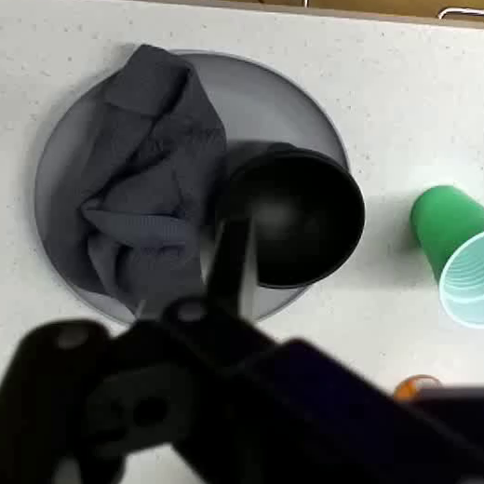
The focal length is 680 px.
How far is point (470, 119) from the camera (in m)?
0.607
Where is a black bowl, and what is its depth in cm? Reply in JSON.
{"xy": [289, 190], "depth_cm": 56.7}
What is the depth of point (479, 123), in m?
0.610
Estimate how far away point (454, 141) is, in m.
0.613
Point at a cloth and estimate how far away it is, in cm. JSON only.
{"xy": [132, 188], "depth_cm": 52.0}
